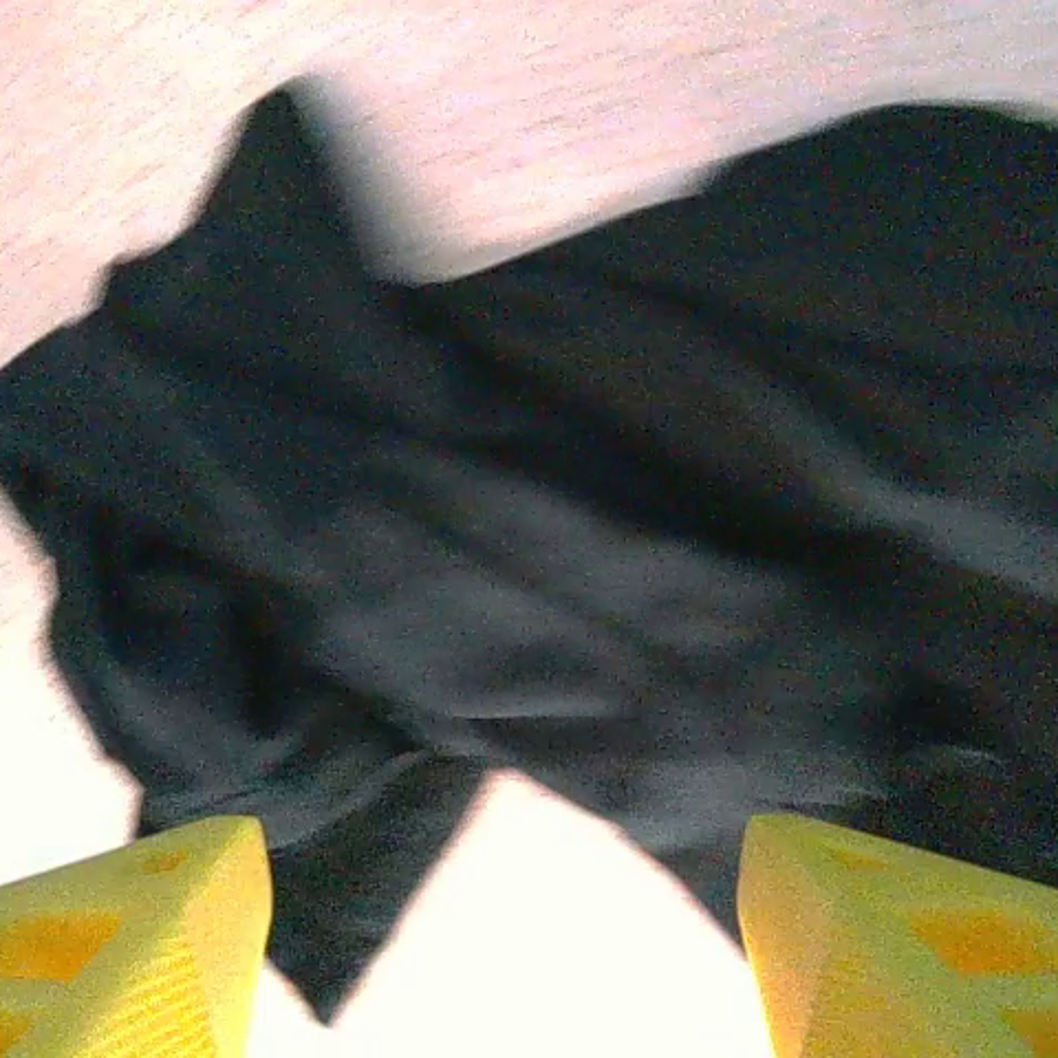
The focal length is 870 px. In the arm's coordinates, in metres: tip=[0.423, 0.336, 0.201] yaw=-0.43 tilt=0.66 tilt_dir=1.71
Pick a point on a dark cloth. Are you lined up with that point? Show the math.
Dark cloth: at (763, 497)
Spot straight below the gripper: (713, 711)
Gap right in the picture ≈ 0.014 m
Gap up in the picture ≈ 0.056 m
Picture right, in the arm's axes = (cos(yaw), sin(yaw)) = (cos(-0.43), sin(-0.43)) = (0.909, -0.417)
Picture up, in the arm's axes = (-sin(yaw), cos(yaw)) = (0.417, 0.909)
Move = gap right · picture right + gap up · picture up = 0.014 · (0.909, -0.417) + 0.056 · (0.417, 0.909) = (0.036, 0.045) m
Goal = tip + move = (0.423, 0.336) + (0.036, 0.045) = (0.459, 0.381) m
Distance to move = √(0.036² + 0.045²) = 0.058 m
Lined up (within 0.02 m)? 0.058 ≥ 0.02, so no
